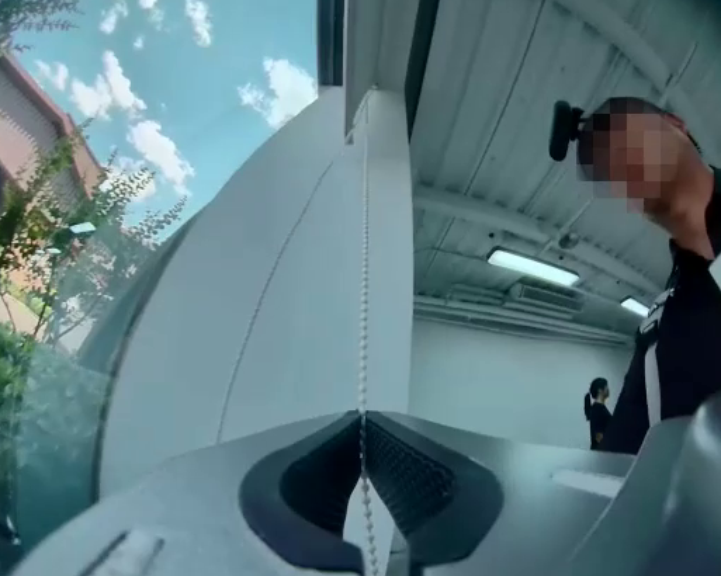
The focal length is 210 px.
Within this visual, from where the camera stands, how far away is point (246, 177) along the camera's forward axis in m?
0.37

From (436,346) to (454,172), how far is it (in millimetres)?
2116

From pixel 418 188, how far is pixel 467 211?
431mm

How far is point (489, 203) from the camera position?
1.63 m

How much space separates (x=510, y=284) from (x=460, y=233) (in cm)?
115.4

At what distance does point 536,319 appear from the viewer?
2422 mm

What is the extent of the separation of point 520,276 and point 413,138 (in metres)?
2.09

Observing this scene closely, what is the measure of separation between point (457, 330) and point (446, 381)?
2.390ft

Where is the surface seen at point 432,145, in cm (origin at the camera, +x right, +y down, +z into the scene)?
(51.1, -103.5, 135.9)

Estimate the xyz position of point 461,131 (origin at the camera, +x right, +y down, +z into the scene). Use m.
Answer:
(0.687, -1.088, 1.224)

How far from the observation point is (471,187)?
5.129 ft

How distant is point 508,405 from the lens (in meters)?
2.34

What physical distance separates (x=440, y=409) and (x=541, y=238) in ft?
7.38

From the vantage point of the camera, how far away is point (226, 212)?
32.3 cm

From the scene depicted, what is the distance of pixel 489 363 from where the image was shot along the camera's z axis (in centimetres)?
260.5

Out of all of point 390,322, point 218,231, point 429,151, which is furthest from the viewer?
point 429,151

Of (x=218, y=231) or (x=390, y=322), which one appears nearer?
(x=390, y=322)

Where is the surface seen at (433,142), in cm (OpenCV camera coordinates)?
(51.6, -104.5, 133.8)

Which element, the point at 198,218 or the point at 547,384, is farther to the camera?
the point at 547,384

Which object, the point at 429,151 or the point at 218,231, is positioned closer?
the point at 218,231

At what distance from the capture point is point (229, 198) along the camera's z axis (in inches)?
13.37

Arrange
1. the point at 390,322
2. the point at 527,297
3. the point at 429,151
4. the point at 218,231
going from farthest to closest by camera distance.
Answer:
the point at 527,297 > the point at 429,151 > the point at 218,231 > the point at 390,322

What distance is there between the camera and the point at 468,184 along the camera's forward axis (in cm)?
154.9
